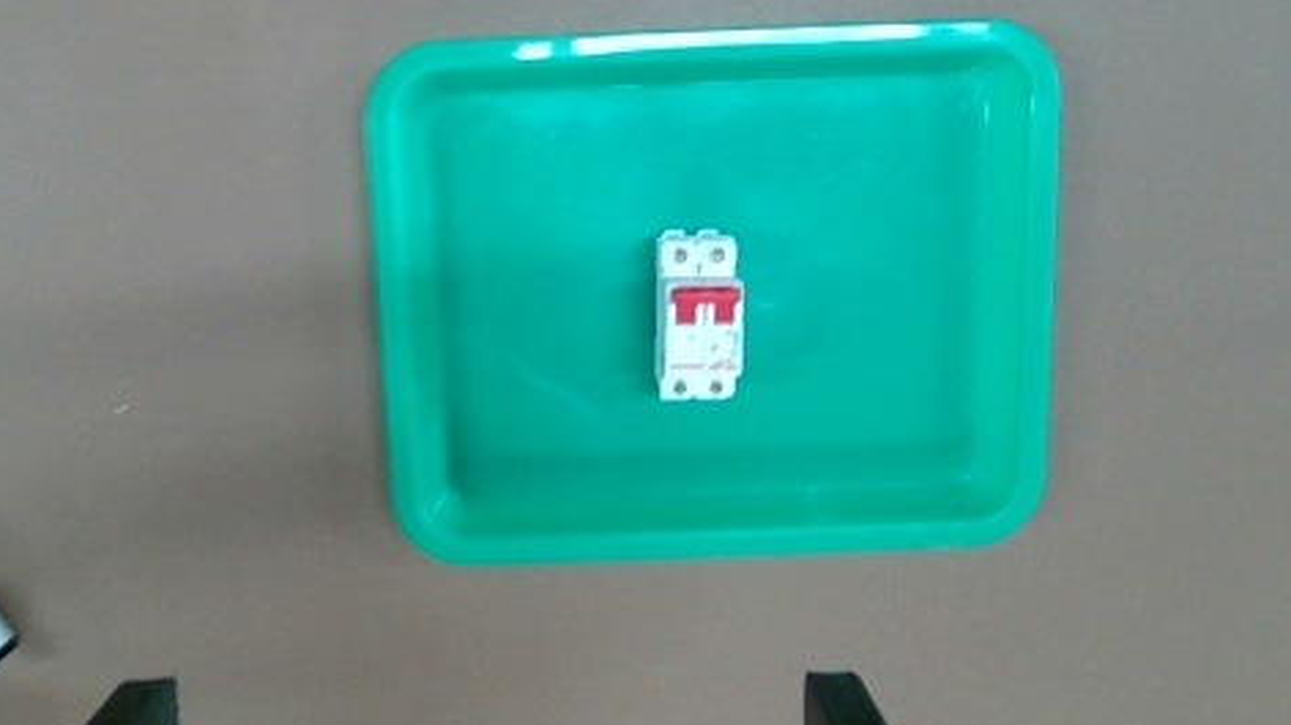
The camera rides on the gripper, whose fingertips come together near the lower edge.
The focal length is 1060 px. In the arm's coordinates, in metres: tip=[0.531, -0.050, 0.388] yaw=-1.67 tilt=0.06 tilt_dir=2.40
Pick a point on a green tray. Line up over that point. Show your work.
Green tray: pixel (873, 160)
Spot straight below the gripper: (558, 302)
Gap right in the image ≈ 0.161 m
Gap up in the image ≈ 0.071 m
Image right, in the arm's axes = (cos(yaw), sin(yaw)) = (cos(-1.67), sin(-1.67)) = (-0.099, -0.995)
Image up, in the arm's axes = (-sin(yaw), cos(yaw)) = (0.995, -0.099)
Move = gap right × image right + gap up × image up = 0.161 × (-0.099, -0.995) + 0.071 × (0.995, -0.099) = (0.055, -0.167) m
Goal = tip + move = (0.531, -0.050) + (0.055, -0.167) = (0.586, -0.217) m
Length of the move = √(0.055² + (-0.167)²) = 0.176 m
Already lined up (within 0.02 m)? 0.176 ≥ 0.02, so no
